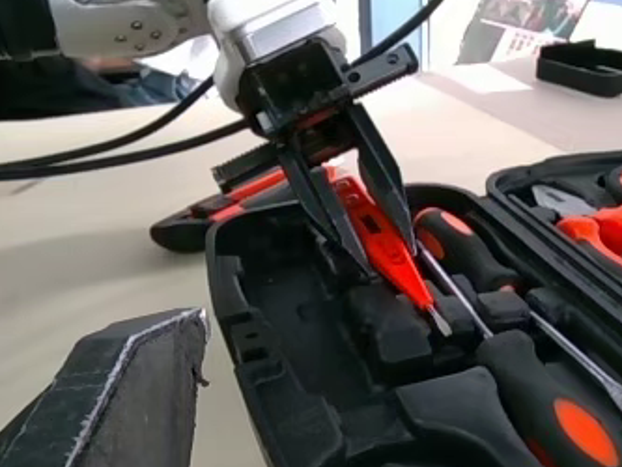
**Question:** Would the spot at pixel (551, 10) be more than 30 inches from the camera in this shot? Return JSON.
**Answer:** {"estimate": true}

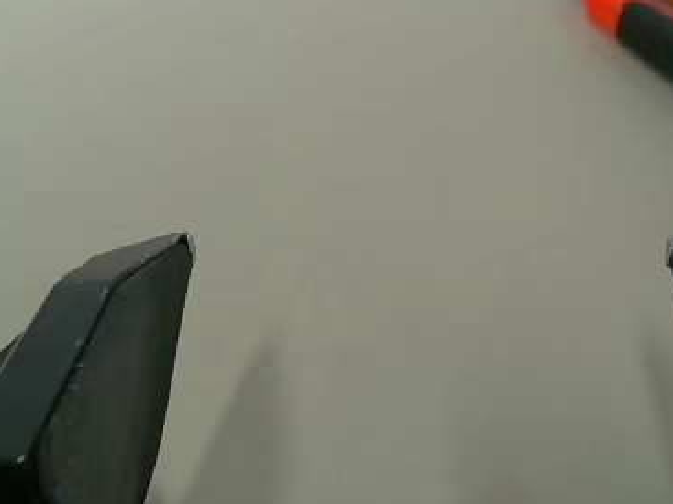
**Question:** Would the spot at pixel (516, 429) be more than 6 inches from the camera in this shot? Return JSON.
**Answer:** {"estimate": false}

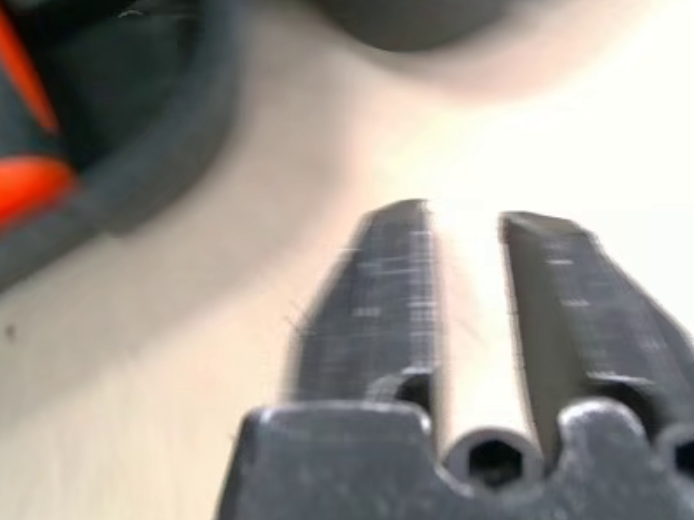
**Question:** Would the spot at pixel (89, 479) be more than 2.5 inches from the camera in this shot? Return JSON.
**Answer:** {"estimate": true}

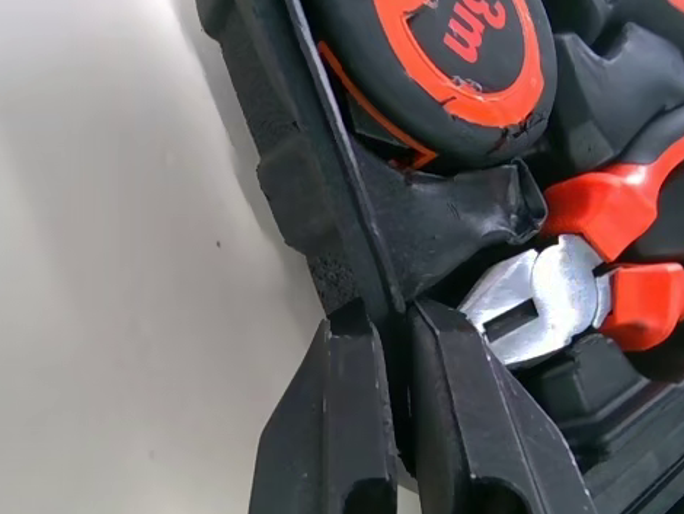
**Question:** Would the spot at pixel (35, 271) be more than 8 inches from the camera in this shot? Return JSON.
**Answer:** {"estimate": false}

